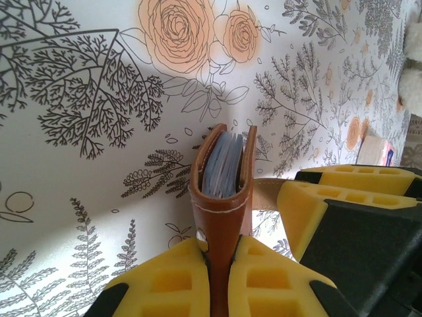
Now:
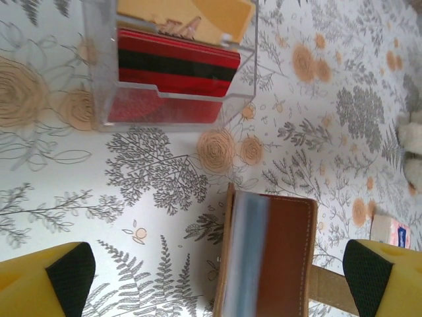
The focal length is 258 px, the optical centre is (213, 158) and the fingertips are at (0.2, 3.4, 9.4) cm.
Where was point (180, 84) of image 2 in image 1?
out of view
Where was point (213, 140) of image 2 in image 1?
[173, 2]
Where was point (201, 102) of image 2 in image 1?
out of view
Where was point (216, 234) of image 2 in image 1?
[181, 181]
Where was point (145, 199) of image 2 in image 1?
[16, 129]
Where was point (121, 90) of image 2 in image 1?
out of view
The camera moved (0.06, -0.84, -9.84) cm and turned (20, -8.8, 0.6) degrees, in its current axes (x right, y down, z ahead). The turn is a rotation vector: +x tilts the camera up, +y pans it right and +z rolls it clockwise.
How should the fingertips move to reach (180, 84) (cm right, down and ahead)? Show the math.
Match in image 1: out of view, so can't triangulate
Depth by eye ≈ 16.9 cm
Right of the camera = (x - centre x) · depth / focal length = (180 - 213) · 16.9 / 258 = -2.2 cm
Down from the camera = (y - centre y) · depth / focal length = (84 - 158) · 16.9 / 258 = -4.8 cm
From the fingertips = (right, down, depth) - fingertips = (-2.2, -4.8, 16.9) - (0.2, 3.4, 9.4) = (-2.4, -8.2, 7.5) cm
If I closed now, would that point be between the fingertips? no
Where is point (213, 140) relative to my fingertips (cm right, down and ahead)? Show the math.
Match in image 1: (173, 2)
Lens distortion: small
Without the rotation = (173, 2) rotated by (-20, 8.8, -0.6) degrees = (215, 108)
Disparity in y = 108 - 140 = -32 px
Pixels from centre = 108 - 158 = -50 px
Depth = (focal length · move down - pixels from centre · move ahead) / disparity = (258 · (-0.84) - (-50) · (-9.84)) / (-32) = (-216.72 - 492) / (-32) = -708.72 / (-32) = 22.1 cm
Right of the camera = (x - centre x) · depth / focal length = (213 - 213) · 22.1 / 258 = 0.0 cm
Down from the camera = (y - centre y) · depth / focal length = (140 - 158) · 22.1 / 258 = -1.5 cm
From the fingertips = (right, down, depth) - fingertips = (0.0, -1.5, 22.1) - (0.2, 3.4, 9.4) = (-0.2, -4.9, 12.7) cm
If I closed now, would that point be between the fingertips? no
